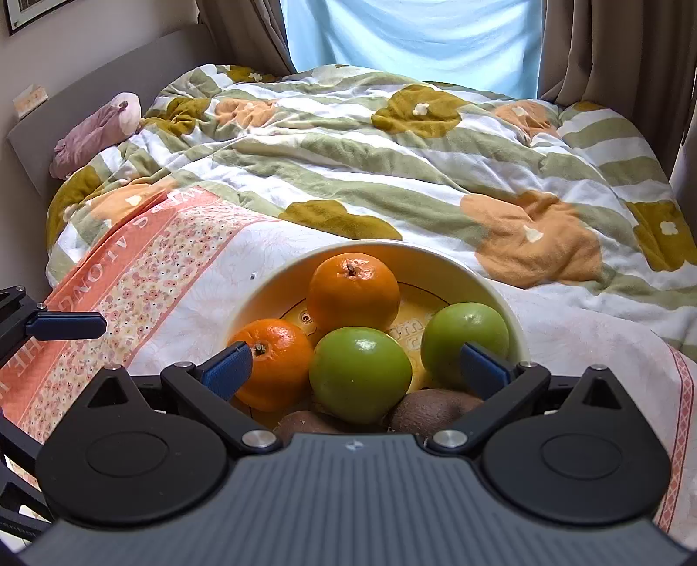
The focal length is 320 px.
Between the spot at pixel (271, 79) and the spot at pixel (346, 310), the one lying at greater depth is the spot at pixel (271, 79).
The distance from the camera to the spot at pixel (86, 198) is 0.698 m.
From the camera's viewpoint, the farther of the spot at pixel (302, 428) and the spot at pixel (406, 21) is the spot at pixel (406, 21).
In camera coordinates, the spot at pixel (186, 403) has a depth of 0.069 m.
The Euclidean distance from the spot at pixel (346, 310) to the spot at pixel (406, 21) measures 1.377 m.
